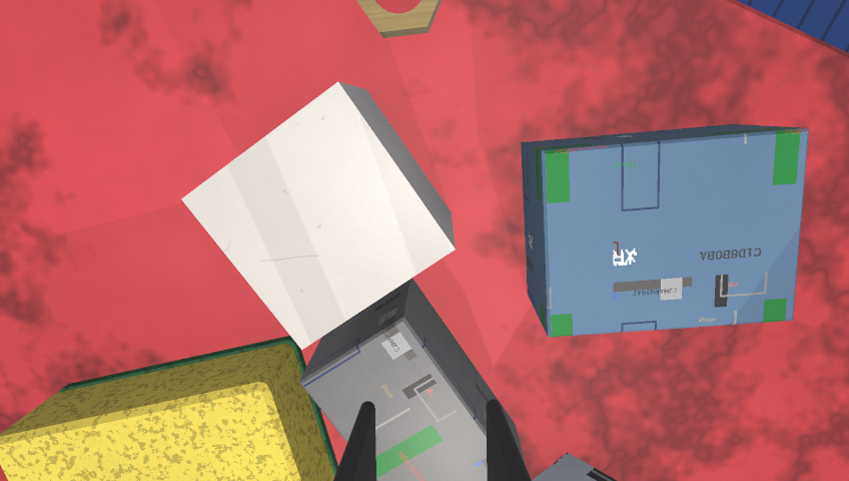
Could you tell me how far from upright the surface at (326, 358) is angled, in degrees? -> 0
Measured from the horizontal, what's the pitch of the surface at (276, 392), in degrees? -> 89
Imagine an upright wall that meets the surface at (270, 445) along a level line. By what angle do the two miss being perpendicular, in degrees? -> 0
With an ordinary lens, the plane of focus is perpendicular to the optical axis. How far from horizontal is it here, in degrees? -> 14
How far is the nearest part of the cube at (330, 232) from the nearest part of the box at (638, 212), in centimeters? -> 2.5
